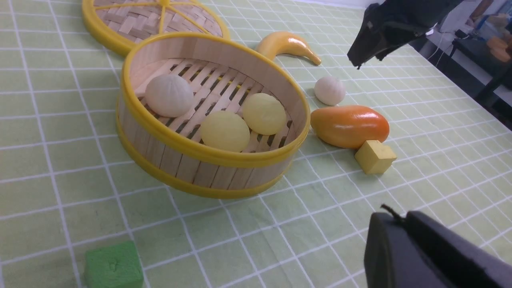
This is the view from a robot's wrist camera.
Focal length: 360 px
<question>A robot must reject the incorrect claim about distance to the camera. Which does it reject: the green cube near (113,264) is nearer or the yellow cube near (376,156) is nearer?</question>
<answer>the yellow cube is nearer</answer>
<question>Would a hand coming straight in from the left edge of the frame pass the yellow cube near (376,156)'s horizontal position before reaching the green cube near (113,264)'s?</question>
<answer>no</answer>
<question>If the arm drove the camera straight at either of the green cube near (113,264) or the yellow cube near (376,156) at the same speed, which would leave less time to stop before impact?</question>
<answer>the green cube</answer>
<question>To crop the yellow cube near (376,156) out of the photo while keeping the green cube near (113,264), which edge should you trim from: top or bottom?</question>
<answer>top</answer>
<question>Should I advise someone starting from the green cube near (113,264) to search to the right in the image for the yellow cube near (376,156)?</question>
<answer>yes</answer>
